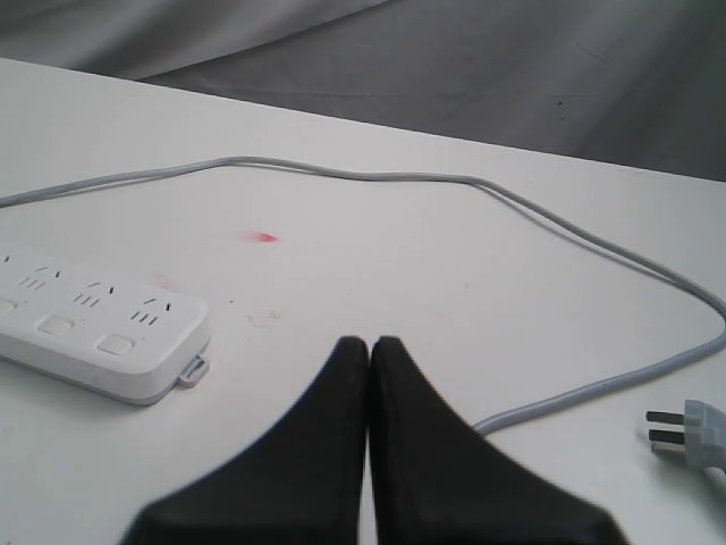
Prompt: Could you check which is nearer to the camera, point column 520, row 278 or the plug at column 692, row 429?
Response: That would be the plug at column 692, row 429.

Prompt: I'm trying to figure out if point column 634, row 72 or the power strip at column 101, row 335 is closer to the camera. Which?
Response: I'd say the power strip at column 101, row 335.

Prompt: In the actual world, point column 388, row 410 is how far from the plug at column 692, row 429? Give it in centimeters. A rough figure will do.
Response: approx 28 centimetres

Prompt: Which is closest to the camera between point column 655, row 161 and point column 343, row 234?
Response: That's point column 343, row 234.

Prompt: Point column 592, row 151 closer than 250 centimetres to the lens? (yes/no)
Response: Yes.

